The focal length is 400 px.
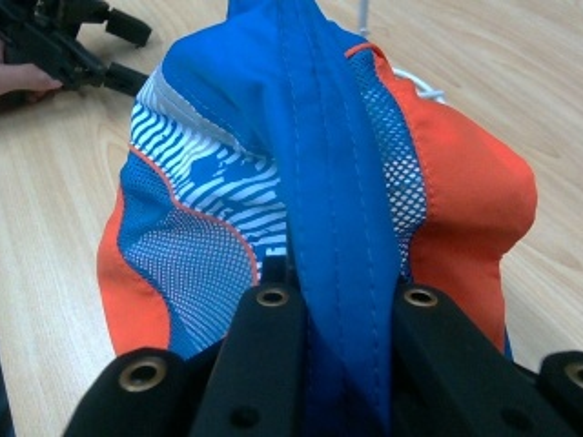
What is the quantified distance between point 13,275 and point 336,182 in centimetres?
30.4

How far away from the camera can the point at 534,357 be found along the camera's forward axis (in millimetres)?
236

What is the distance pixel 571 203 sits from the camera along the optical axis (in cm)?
28.4

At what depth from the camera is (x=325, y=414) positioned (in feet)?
0.234

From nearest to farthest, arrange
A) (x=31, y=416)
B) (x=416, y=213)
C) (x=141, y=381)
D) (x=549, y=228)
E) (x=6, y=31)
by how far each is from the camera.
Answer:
(x=141, y=381) < (x=416, y=213) < (x=31, y=416) < (x=549, y=228) < (x=6, y=31)

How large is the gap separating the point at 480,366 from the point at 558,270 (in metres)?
0.252

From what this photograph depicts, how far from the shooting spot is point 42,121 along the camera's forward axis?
375mm

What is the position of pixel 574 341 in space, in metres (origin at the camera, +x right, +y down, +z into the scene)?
(0.170, 0.074, 0.239)

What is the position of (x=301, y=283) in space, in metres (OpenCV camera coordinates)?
(0.002, 0.013, 0.079)

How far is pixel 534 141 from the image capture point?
0.313 m

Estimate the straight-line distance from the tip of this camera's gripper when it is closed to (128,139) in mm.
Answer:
295

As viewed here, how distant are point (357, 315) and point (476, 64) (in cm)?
36.2

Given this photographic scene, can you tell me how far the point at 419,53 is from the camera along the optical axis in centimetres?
37.5

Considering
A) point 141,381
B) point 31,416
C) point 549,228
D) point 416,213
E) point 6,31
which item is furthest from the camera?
point 6,31

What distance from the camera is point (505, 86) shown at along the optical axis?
0.344 metres

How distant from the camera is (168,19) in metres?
0.440

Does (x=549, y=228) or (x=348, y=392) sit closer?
(x=348, y=392)

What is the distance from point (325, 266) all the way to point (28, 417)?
0.854 feet

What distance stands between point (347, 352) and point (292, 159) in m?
0.043

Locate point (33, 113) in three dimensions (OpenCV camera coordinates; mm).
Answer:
(-253, -103, 381)

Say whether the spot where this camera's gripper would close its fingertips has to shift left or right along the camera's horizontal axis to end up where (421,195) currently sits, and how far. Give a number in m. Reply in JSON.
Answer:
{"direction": "right", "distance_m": 0.025}

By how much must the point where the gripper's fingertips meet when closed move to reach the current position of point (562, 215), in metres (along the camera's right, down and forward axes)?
(0.183, -0.008, 0.167)

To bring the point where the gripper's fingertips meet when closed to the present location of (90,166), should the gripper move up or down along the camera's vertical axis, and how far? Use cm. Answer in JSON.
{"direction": "up", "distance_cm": 5.2}

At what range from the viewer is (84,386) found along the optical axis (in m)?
0.247

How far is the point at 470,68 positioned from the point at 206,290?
1.118 ft

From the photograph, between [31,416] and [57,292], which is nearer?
[31,416]

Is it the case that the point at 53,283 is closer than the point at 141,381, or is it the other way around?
the point at 141,381
